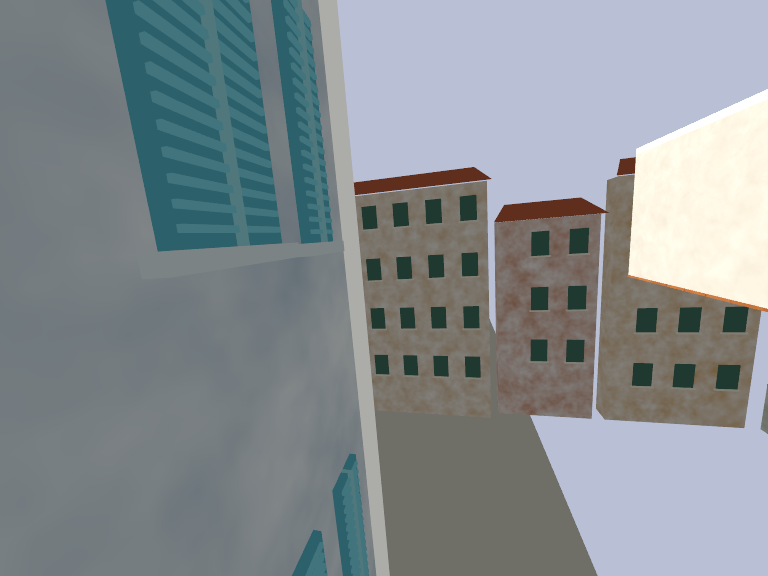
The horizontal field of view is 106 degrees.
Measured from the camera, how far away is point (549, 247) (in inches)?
567.78

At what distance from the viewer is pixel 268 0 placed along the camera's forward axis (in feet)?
4.641

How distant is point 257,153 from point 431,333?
1550.1 centimetres

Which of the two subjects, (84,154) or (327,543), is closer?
(84,154)

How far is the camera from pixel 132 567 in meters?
0.747

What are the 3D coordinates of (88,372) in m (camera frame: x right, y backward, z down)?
(-0.682, -0.673, 0.195)

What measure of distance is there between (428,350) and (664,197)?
12.293 meters

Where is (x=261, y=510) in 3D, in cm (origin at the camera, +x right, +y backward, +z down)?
(-51.7, -123.2, 93.9)

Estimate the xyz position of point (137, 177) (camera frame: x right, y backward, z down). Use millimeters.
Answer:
(-671, -794, -301)

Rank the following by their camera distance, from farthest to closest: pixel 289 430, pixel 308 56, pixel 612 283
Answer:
pixel 612 283
pixel 308 56
pixel 289 430

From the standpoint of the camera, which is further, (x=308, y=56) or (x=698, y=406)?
(x=698, y=406)

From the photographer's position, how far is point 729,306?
43.304 feet

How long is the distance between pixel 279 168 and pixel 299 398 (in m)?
1.191

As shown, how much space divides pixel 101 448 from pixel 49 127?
0.728 m

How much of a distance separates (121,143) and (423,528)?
1331.3 cm

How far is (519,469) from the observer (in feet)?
41.326

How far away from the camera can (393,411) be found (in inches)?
689.03

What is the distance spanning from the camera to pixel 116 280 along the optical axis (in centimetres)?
73.5

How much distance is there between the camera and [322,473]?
1.782 meters

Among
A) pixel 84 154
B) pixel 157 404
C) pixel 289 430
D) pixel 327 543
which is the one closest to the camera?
pixel 84 154

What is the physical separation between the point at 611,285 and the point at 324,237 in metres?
16.855

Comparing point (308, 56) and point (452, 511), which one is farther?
point (452, 511)

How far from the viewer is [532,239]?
14.483m
